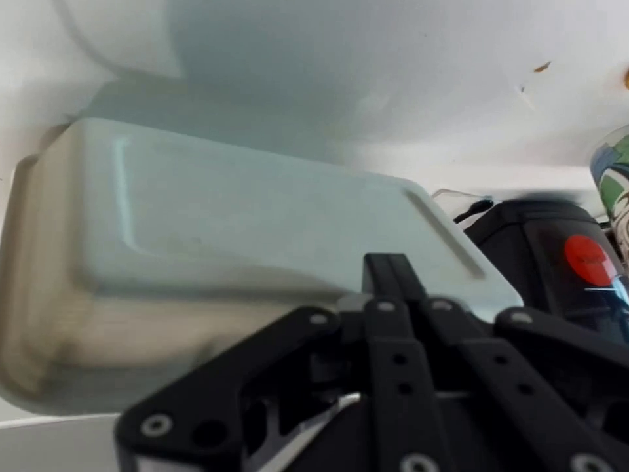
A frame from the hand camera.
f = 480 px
Estimate the distance that separates point (14, 452) and point (106, 92). [cm] Answer in JSON. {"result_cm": 38.9}
So how far away from us is point (44, 141) in this picture? [cm] Answer in JSON. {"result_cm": 28.2}
How much is the distance from point (14, 104) to point (533, 265)? [cm] Answer in JSON. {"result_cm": 40.1}
depth from camera for point (106, 92)
[cm] Answer in JSON. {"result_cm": 26.0}
what is distance of point (399, 75) to the camera
[cm] Answer in JSON. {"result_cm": 28.9}
Measure the straight-line distance from point (44, 141) to point (399, 75). [cm] Answer in JSON. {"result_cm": 21.5}
What's the distance from my viewpoint to point (533, 265)? [cm] Answer in JSON. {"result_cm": 42.3}
